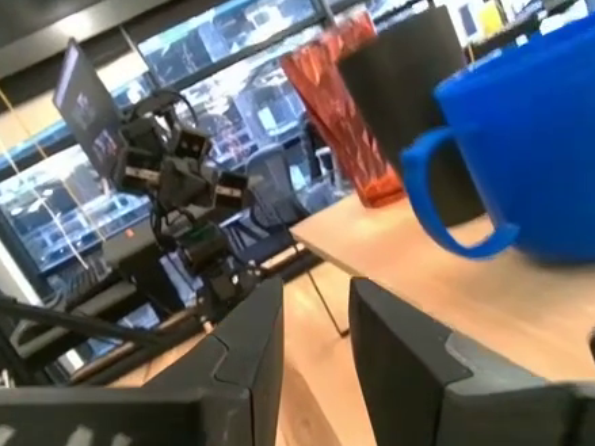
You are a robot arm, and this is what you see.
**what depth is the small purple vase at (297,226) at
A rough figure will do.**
Not in the image.

**Let me know the depth of the point at (395,96). A rough figure will do.**
27 centimetres.

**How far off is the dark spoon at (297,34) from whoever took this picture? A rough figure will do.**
Not in view.

**Give the pixel coordinates of a mug.**
(583,137)

**I want to know how far the point at (178,3) is from the camera. A rough figure will do.**
356 centimetres.

